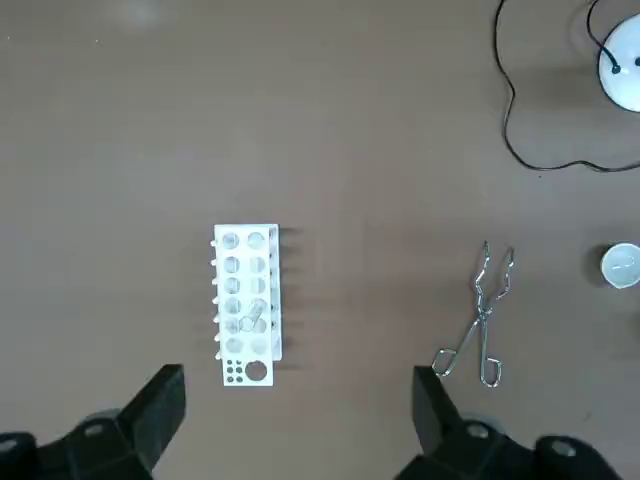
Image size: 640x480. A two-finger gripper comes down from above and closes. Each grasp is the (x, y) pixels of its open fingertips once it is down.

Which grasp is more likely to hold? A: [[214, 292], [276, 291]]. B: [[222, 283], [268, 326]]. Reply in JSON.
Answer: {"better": "A", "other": "too_narrow"}

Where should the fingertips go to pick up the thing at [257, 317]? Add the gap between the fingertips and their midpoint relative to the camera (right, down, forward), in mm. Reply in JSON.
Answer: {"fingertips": [[214, 305], [277, 305]], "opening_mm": 90, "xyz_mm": [-109, 86, 558]}

